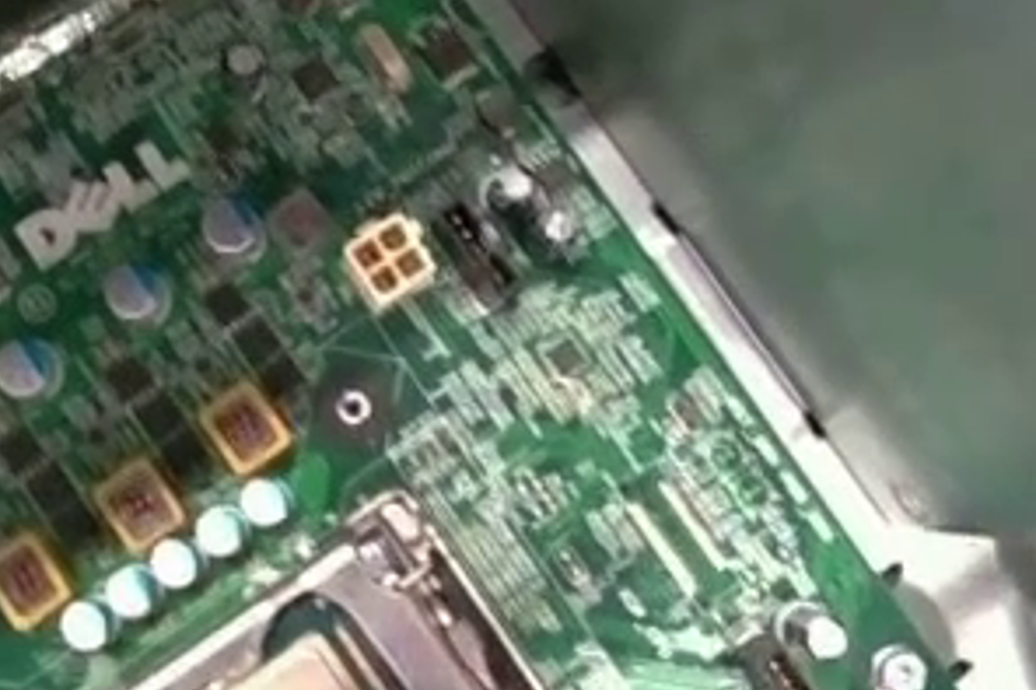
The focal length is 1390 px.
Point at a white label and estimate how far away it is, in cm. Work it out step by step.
Location: (124, 187)
Edge pixels: (27, 247), (165, 158)
Size in pixels = √((165 - 27)² + (247 - 158)²) = 164 px
True size ≈ 2.4 cm
Distance from the camera = focal length · true size / size in pixels = 1390 · 2.4 / 164 = 20.3 cm
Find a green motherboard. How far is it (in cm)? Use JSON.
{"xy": [180, 450], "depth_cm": 20.2}
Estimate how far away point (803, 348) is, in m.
0.204
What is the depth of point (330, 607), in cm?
19.4
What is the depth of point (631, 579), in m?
0.204
